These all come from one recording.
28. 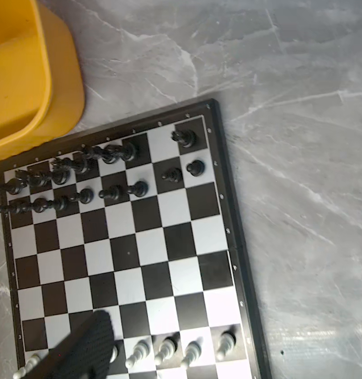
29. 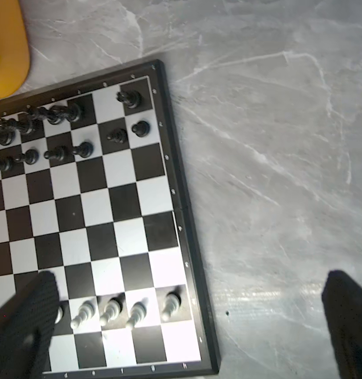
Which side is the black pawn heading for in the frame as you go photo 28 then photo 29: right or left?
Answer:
left
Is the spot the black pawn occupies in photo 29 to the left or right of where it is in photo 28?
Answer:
left
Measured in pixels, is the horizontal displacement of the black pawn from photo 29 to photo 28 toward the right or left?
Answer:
right
